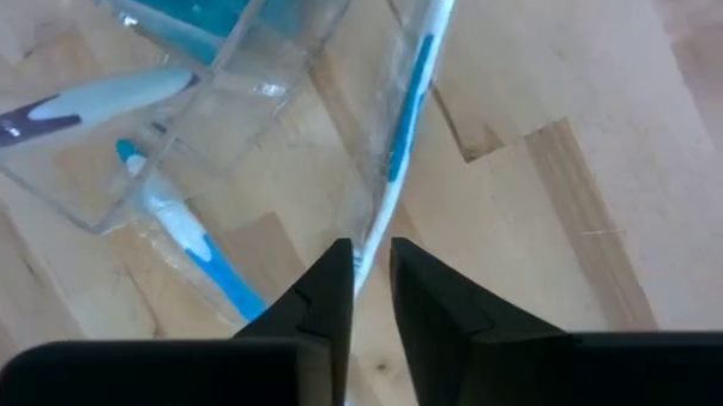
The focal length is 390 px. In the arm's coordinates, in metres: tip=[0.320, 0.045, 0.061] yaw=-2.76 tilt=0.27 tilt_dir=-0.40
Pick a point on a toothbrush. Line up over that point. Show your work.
Toothbrush: pixel (160, 195)
Going straight down, the gripper lands at: (394, 207)
Gap right in the image: about -0.113 m
Gap up in the image: about 0.002 m
Image right, in the arm's axes = (cos(yaw), sin(yaw)) = (cos(-2.76), sin(-2.76)) = (-0.928, -0.372)
Image up, in the arm's axes = (-sin(yaw), cos(yaw)) = (0.372, -0.928)
Move = gap right * image right + gap up * image up = -0.113 * (-0.928, -0.372) + 0.002 * (0.372, -0.928) = (0.106, 0.040) m
New position = tip + move = (0.320, 0.045) + (0.106, 0.040) = (0.426, 0.085) m
Length of the move = sqrt(0.106^2 + 0.040^2) = 0.113 m
Already lined up (within 0.02 m)? 0.113 >= 0.02, so no
